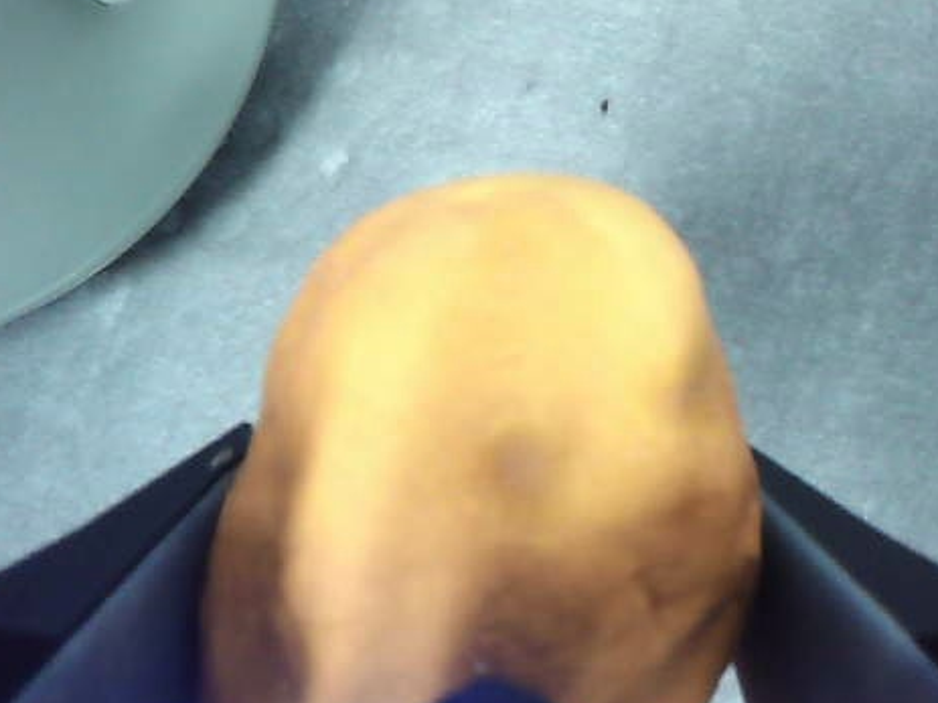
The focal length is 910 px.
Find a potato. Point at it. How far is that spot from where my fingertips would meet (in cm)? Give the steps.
Where the fingertips would meet: at (477, 446), depth ≈ 13.4 cm
Potato: at (493, 479), depth ≈ 8.0 cm
Ahead = object depth − fingertip depth = 8.0 − 13.4 = -5.4 cm
Right of the fingertips ≈ 0.1 cm
Down from the fingertips ≈ -0.8 cm
Total distance = √(ahead² + right² + down²) = √((-5.4)² + 0.1² + (-0.8)²) = 5.5 cm
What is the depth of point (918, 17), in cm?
27.9
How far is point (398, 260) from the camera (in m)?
0.090
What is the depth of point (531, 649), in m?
0.077
